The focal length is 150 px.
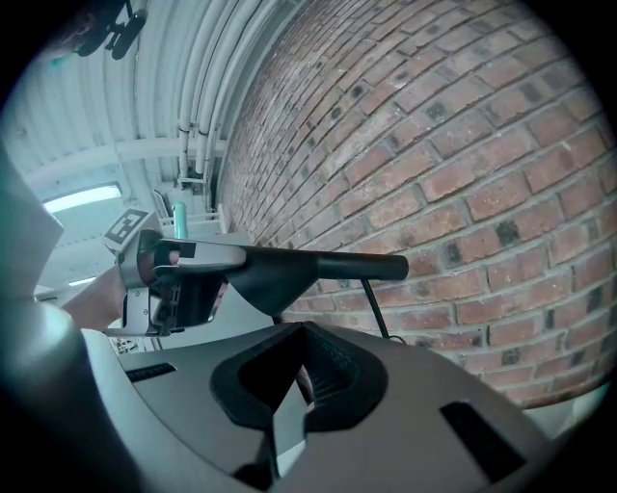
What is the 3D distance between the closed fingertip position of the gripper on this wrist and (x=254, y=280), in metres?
0.085

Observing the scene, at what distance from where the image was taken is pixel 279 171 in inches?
21.20

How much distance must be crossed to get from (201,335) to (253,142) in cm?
98.3

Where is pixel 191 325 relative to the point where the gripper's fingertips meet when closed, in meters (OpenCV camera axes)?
(-0.136, 0.045, 0.034)

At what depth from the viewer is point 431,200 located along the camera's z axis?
20.1 centimetres

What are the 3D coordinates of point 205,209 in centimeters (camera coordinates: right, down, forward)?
(-141.5, -53.9, 178.9)

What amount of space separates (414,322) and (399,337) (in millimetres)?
53

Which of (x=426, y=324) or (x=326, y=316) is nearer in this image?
(x=426, y=324)

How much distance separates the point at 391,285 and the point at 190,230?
148.1cm

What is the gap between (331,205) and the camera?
1.228 ft

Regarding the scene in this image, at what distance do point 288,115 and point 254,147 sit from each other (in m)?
0.328

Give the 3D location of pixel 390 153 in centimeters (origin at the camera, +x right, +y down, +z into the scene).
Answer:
(16.8, -18.7, 23.6)

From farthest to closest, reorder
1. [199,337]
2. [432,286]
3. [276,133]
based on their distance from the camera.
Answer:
1. [276,133]
2. [199,337]
3. [432,286]

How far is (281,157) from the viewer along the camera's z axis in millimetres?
513

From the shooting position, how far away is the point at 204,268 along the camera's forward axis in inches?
5.40

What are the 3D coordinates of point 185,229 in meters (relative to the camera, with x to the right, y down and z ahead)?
(-0.572, -0.085, 0.574)

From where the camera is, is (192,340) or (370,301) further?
(192,340)

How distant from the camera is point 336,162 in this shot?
33.6 cm

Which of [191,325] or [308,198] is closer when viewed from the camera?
[191,325]

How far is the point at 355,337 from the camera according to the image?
0.254 ft

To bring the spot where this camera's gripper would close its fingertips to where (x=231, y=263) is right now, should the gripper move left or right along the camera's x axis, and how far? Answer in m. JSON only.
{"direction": "left", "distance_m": 0.075}

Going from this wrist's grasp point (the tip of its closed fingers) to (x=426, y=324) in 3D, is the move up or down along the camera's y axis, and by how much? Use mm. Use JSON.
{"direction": "down", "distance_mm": 102}

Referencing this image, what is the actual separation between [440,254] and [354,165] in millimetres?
258

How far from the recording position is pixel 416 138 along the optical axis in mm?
191

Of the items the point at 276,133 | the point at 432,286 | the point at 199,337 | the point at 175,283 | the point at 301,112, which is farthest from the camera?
the point at 276,133

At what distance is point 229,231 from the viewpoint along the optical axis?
131.7 cm

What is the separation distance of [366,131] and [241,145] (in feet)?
3.101
